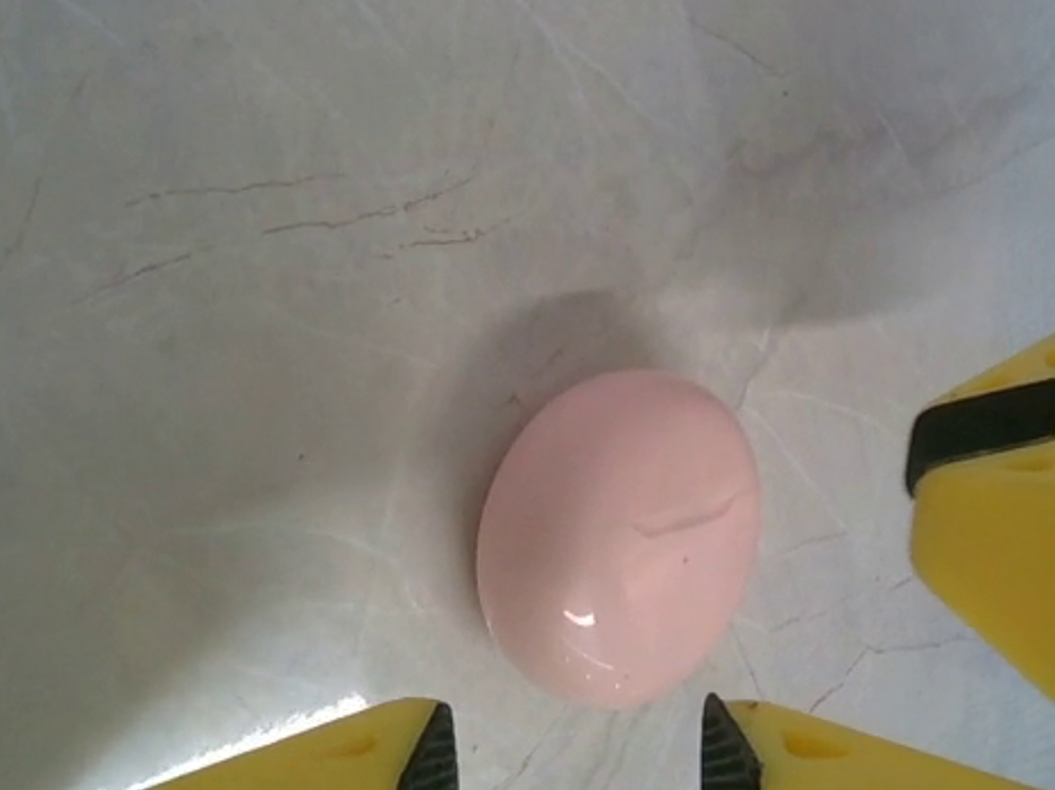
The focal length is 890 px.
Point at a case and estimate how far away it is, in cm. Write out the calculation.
Position in the image: (623, 537)
Endpoints: (554, 690), (683, 379)
Size in pixels = sqrt((683 - 554)^2 + (690 - 379)^2) = 337 px
Real size ≈ 4.6 cm
Depth = focal length * real size / size in pixels = 890 * 4.6 / 337 = 12.1 cm
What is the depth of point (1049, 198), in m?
0.260
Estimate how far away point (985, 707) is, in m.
0.286
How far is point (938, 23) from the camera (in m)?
0.198
